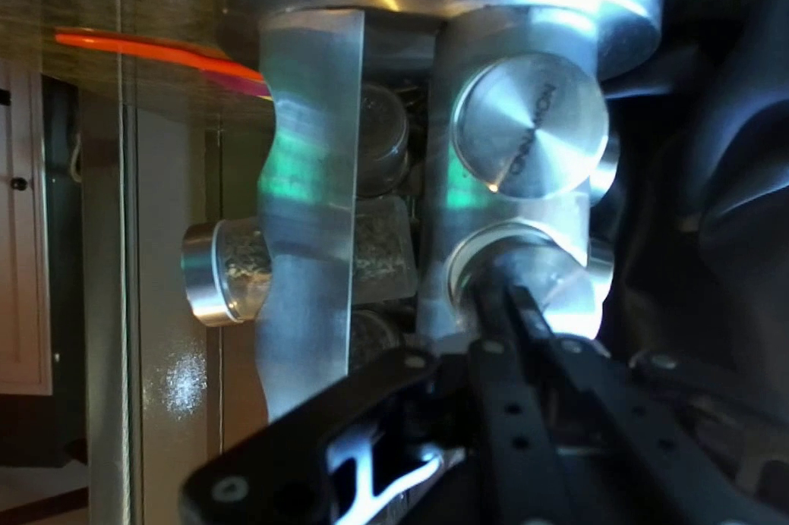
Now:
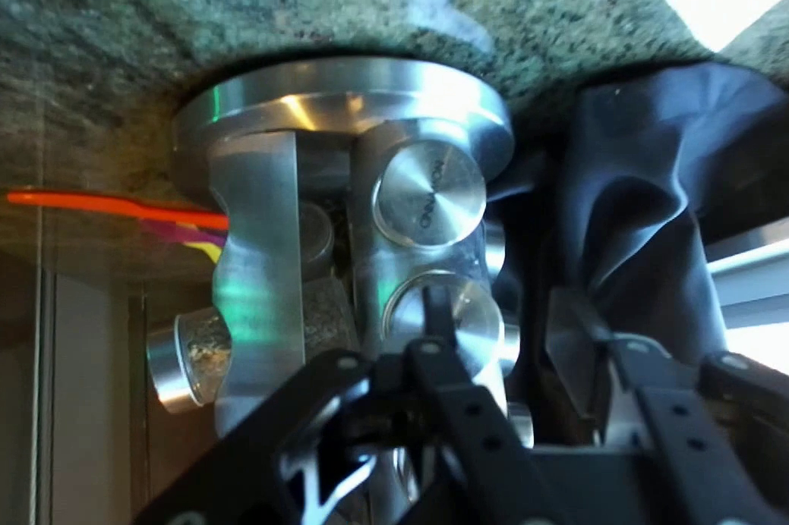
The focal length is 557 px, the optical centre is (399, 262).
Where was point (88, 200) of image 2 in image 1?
[142, 47]
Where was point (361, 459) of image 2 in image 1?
on the gripper
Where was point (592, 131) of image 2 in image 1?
[779, 37]
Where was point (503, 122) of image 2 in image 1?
[649, 14]
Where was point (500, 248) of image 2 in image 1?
[611, 165]
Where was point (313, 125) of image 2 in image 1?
[390, 4]
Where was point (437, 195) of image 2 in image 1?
[539, 131]
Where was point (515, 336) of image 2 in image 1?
[604, 275]
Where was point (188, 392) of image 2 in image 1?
[224, 310]
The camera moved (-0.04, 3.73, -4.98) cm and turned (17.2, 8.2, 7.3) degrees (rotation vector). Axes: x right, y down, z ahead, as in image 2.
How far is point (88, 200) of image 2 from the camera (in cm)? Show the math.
Match in image 1: (142, 47)
Lens distortion: small
With the camera's turn undone = (142, 47) rotated by (-17.2, -8.2, -7.3) degrees = (41, 253)
Parallax in y = 253 - 200 = 53 px
Pixels from centre = 253 - 262 = -9 px
Depth = (focal length * move down - pixels from centre * move ahead) / parallax = (557 * 3.73 - (-9) * (-4.98)) / 53 = (2077.61 - 44.82) / 53 = 2032.79 / 53 = 38.4 cm
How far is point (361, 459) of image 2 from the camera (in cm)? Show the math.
Match in image 1: it moves with the camera, so can't triangulate
Depth by eye ~ 12.0 cm
